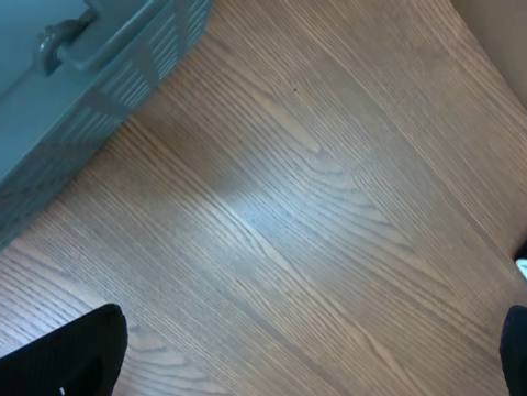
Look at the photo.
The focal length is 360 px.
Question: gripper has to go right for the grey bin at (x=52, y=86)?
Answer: no

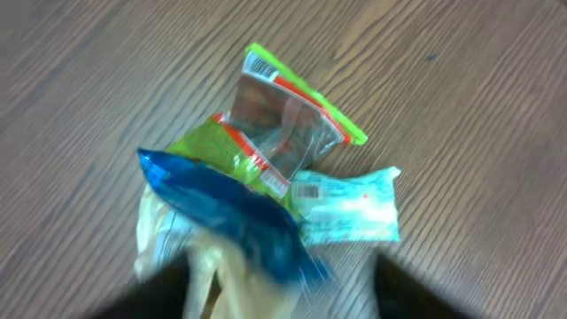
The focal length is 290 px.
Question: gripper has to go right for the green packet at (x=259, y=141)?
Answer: no

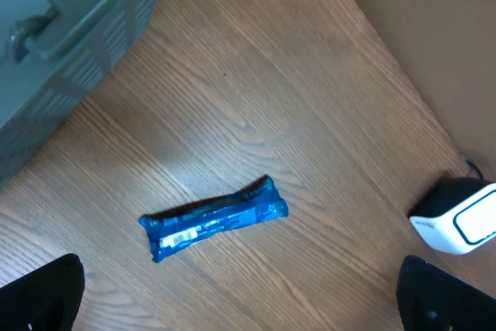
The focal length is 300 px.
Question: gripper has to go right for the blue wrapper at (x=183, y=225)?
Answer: no

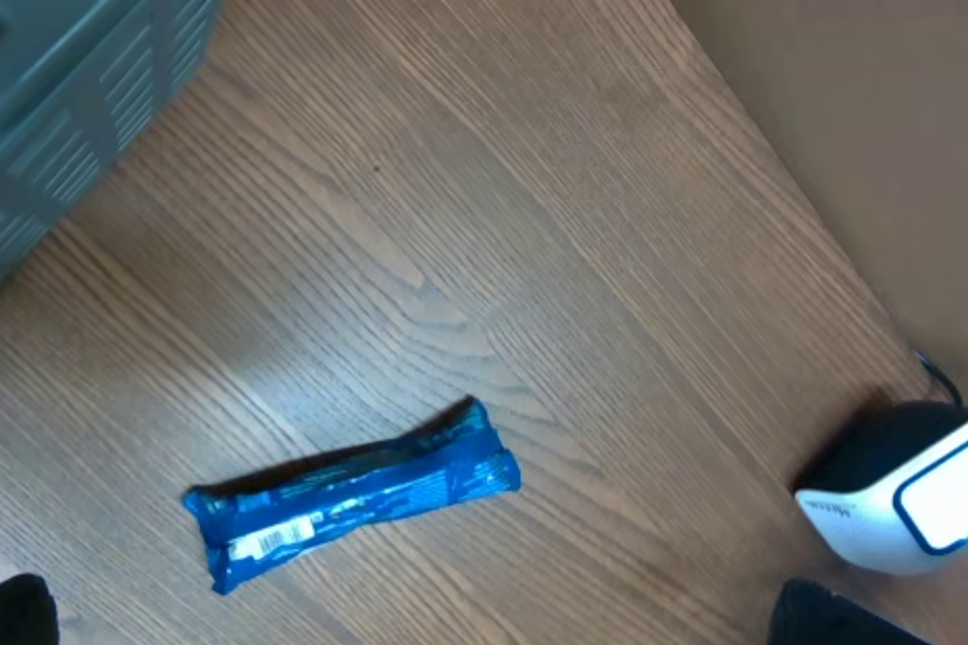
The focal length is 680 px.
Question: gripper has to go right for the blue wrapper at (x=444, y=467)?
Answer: yes

